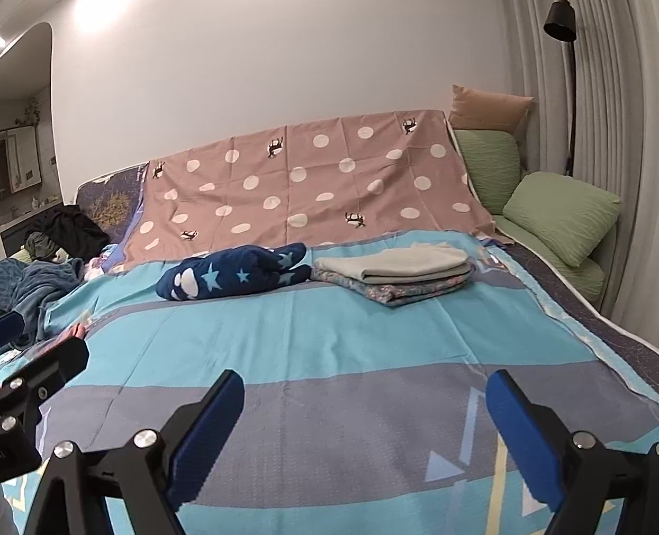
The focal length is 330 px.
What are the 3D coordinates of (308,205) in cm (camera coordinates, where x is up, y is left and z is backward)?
(22.6, 7.9, -117.7)

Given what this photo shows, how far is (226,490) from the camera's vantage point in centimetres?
23.2

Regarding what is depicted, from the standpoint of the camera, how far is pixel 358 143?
1324 millimetres

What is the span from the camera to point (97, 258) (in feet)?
3.704

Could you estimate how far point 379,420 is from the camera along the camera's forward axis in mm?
298

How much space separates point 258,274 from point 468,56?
155.0 cm

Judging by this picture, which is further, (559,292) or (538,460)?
(559,292)

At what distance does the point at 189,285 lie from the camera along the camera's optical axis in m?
0.680

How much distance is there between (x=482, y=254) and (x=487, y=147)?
2.656 ft

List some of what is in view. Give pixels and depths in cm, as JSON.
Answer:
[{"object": "folded grey garment", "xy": [395, 264], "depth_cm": 55.3}, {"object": "navy star-print garment", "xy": [236, 275], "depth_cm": 60.7}]

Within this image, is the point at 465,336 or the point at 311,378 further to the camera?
the point at 465,336

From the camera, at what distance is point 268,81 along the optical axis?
135.9 cm

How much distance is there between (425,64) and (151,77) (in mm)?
1422

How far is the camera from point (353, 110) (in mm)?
1401

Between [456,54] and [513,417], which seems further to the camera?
[456,54]

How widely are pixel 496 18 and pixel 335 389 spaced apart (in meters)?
1.950

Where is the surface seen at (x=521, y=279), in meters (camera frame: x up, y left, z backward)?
(-0.023, -0.419, -0.625)

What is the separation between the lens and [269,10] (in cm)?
123.6
